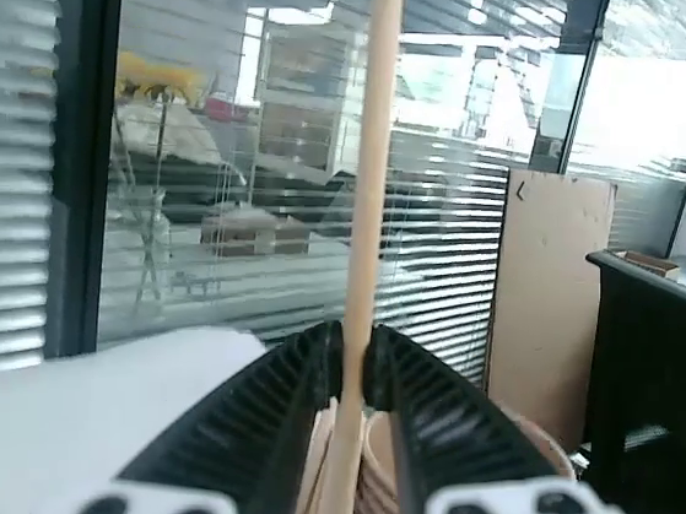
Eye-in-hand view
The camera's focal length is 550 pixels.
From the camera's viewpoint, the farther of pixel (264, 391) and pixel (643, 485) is pixel (643, 485).
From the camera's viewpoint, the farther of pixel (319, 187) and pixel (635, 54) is pixel (635, 54).
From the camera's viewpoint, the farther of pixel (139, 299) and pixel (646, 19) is pixel (646, 19).
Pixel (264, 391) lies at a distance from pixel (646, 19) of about 145.0cm.
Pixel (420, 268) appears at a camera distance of 97.8cm.
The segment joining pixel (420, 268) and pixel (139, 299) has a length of 49.0cm.
